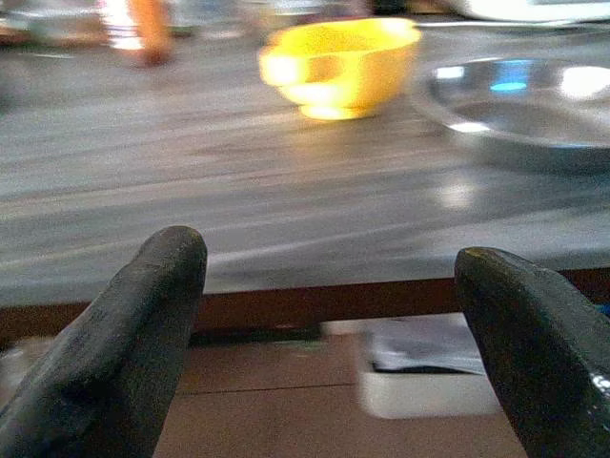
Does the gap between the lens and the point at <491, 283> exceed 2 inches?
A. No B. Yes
B.
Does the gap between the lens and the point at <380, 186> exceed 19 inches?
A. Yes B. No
B.
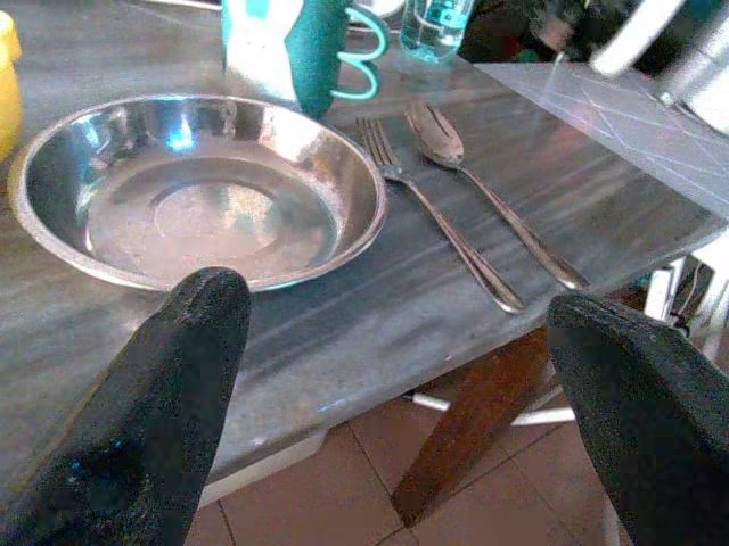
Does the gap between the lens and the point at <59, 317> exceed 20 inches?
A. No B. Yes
A.
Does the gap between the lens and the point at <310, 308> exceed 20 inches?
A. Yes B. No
B.
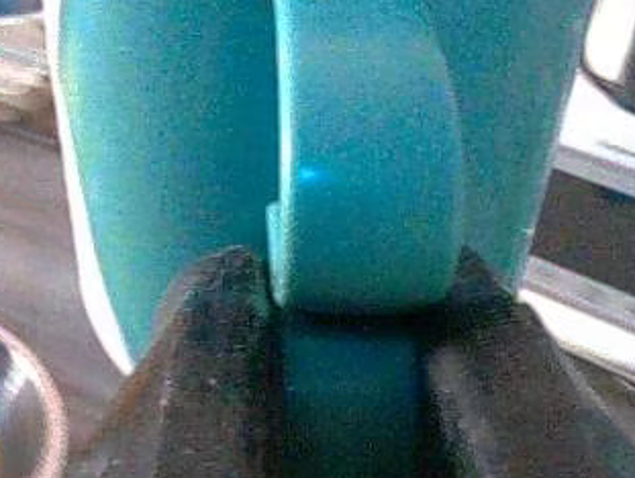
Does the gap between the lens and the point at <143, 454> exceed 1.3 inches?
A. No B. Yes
B.
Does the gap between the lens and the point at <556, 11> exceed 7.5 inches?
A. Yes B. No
B.
